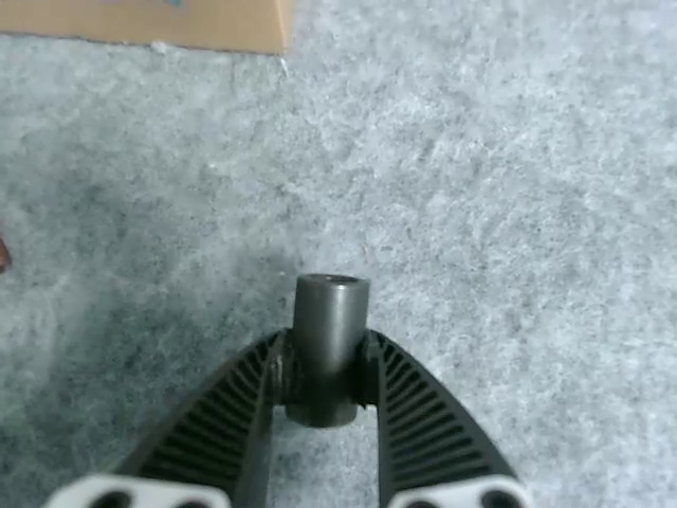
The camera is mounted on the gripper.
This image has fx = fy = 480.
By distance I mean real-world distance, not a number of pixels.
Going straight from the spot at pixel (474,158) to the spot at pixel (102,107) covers 14.2 cm.
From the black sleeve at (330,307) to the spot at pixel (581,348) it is 9.0 cm.
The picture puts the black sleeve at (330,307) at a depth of 11.0 cm.
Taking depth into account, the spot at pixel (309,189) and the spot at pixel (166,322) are 6.6 cm apart.
